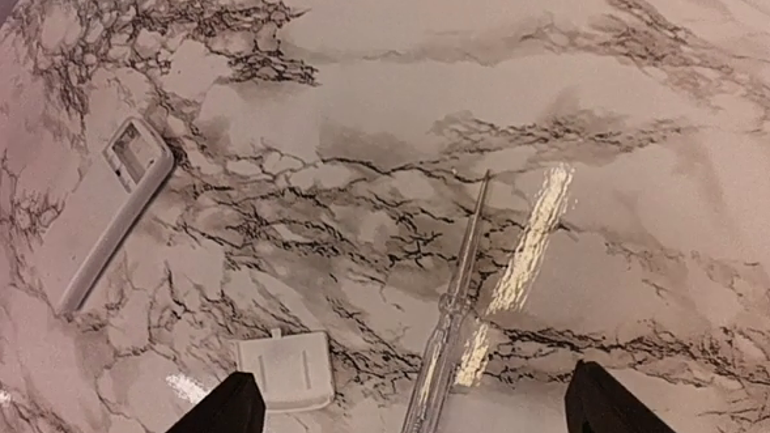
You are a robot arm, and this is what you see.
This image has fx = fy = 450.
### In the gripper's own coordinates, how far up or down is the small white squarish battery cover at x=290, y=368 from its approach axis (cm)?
Down: 7.9 cm

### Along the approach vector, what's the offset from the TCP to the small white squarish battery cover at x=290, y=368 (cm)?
Around 6.8 cm

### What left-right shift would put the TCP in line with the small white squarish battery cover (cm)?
Left: 5.6 cm

